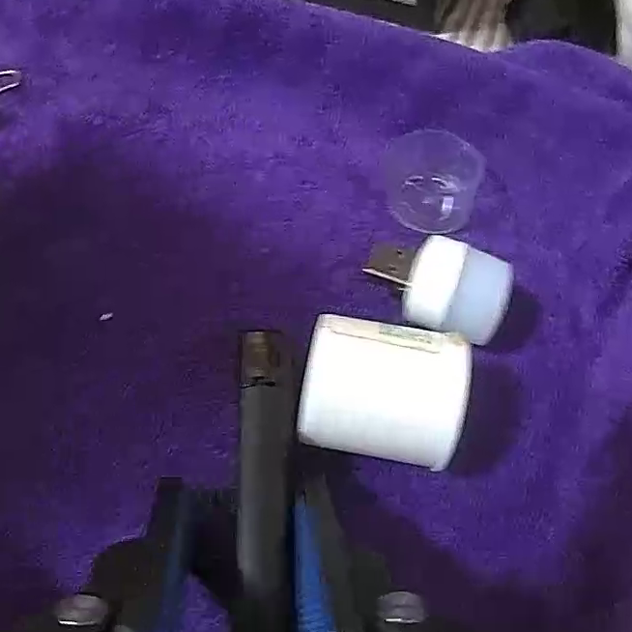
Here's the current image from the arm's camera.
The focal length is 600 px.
Tell me the width of the white roll at pixel (386, 390) in the real world.
[1] 2.0 centimetres
[2] 1.3 centimetres
[3] 3.2 centimetres
[4] 0.8 centimetres
3
What's the distance from my viewpoint to the purple towel at pixel (177, 177)?
[1] 18.0 centimetres
[2] 12.3 centimetres
1
